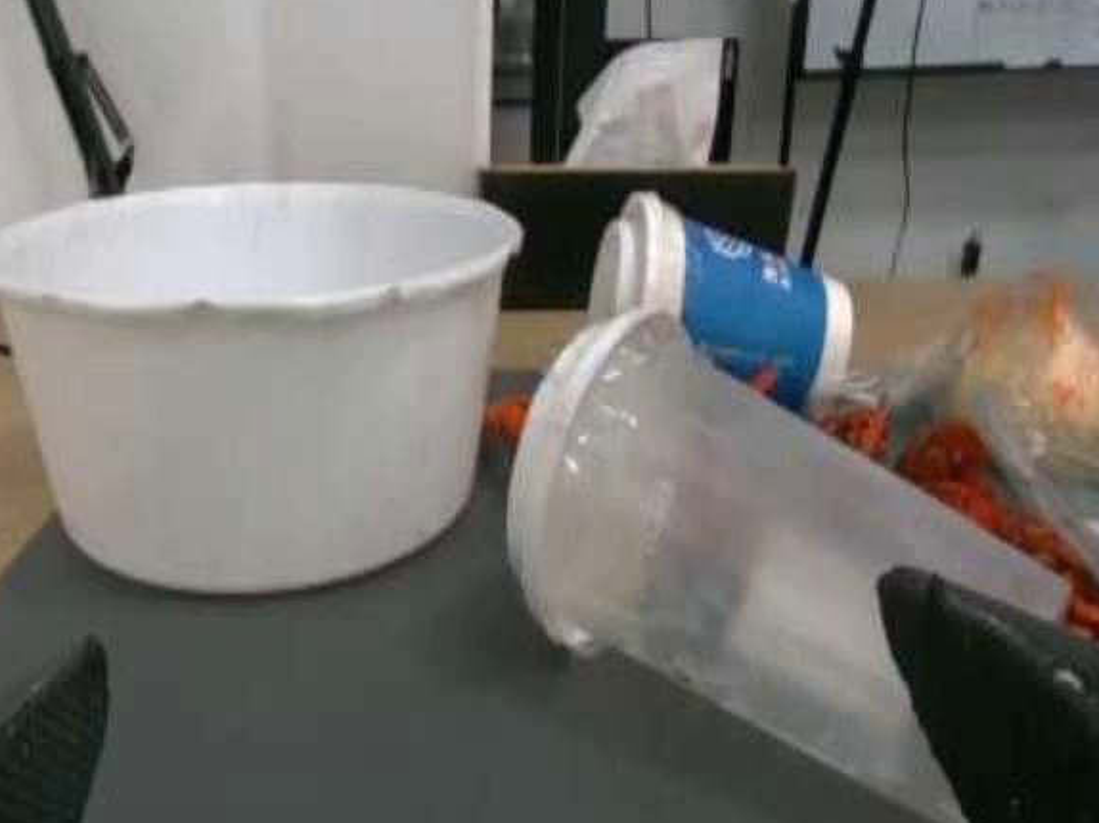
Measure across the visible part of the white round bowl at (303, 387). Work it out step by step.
Physical size: about 17.6 cm
Endpoints: (22, 387), (485, 387)
Size in pixels = 485 - 22 = 463 px
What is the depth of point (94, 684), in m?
0.118
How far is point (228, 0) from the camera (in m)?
0.752
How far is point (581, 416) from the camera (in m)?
0.277
